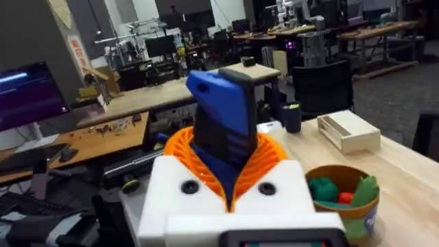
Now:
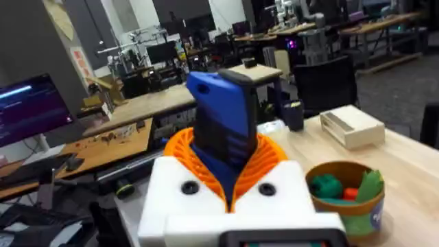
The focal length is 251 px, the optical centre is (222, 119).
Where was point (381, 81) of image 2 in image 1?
[377, 87]
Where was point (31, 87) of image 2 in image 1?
[26, 75]
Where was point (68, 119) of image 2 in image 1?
[64, 108]
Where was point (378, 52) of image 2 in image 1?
[375, 58]
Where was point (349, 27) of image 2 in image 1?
[348, 32]
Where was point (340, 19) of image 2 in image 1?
[340, 23]
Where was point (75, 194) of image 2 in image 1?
[69, 185]
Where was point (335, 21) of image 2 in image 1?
[335, 25]
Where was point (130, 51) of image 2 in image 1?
[128, 43]
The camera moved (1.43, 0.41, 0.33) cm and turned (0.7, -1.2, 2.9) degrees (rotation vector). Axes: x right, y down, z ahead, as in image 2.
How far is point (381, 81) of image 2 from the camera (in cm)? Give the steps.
Same point in image 1: (377, 87)
Lens distortion: small
Without the rotation = (377, 87) rotated by (-0.7, 1.2, -2.9) degrees = (382, 82)
Shift in x = 382 - 381 = 1 px, too small to triangulate
Estimated depth ~ 352.2 cm
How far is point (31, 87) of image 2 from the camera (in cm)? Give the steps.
Same point in image 1: (26, 75)
Lens distortion: small
Without the rotation = (26, 75) rotated by (-0.7, 1.2, -2.9) degrees = (33, 88)
Shift in x = 33 - 31 = 2 px, too small to triangulate
Estimated depth ~ 170.1 cm
